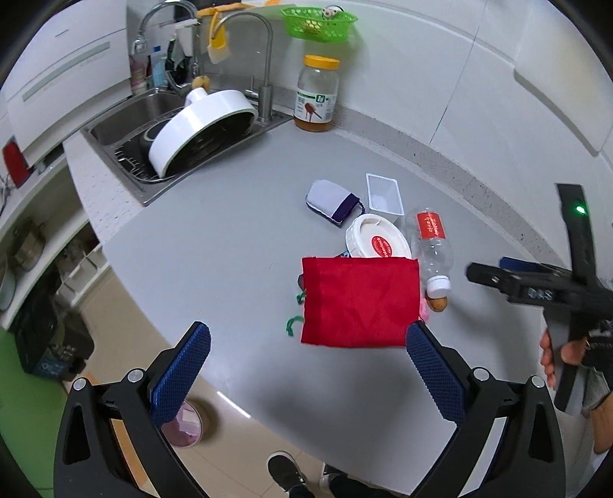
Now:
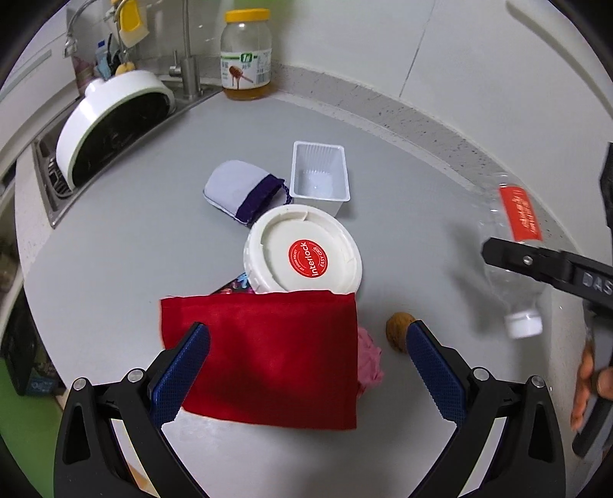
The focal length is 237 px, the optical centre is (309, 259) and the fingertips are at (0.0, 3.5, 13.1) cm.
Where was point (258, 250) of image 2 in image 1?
[360, 236]
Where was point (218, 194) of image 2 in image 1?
[318, 201]
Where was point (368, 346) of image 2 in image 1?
[422, 299]
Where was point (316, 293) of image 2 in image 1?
[398, 258]
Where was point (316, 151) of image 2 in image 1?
[379, 181]
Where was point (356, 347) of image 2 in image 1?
[419, 295]
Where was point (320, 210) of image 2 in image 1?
[386, 220]
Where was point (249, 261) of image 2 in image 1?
[354, 242]
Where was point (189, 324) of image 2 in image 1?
[323, 273]
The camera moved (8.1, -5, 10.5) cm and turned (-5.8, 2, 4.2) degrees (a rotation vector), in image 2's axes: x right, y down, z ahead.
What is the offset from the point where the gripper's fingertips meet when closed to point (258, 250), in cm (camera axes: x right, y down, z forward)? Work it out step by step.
Same point in image 1: (360, 236)
Lens distortion: small
Corrected for the turn = (360, 236) rotated by (5.8, -2, -4.2) degrees = (349, 208)
Shift in x = 349 − 258 = 91 px
Pixels from centre = 349 − 309 = 40 px
Depth = (focal length × move right − pixels from centre × move ahead) / shift = (237 × 8.1 − 40 × 10.5) / 91 = (1919.7 − 420) / 91 = 1499.7 / 91 = 16.5 cm
Right of the camera = (x − centre x) × depth / focal length = (258 − 309) × 16.5 / 237 = -3.6 cm
Down from the camera = (y − centre y) × depth / focal length = (250 − 259) × 16.5 / 237 = -0.6 cm
Offset = (right, down, depth) − fingertips = (-3.6, -0.6, 16.5) − (0.0, 3.5, 13.1) = (-3.6, -4.1, 3.4) cm
Between the fingers? no
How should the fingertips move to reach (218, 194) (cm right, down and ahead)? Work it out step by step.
Same point in image 1: (318, 201)
Lens distortion: too large to triangulate
Estimated depth ≈ 20.6 cm
Right of the camera ≈ -8.6 cm
Down from the camera ≈ -6.1 cm
Offset = (right, down, depth) − fingertips = (-8.6, -6.1, 20.6) − (0.0, 3.5, 13.1) = (-8.6, -9.6, 7.5) cm
Between the fingers? no
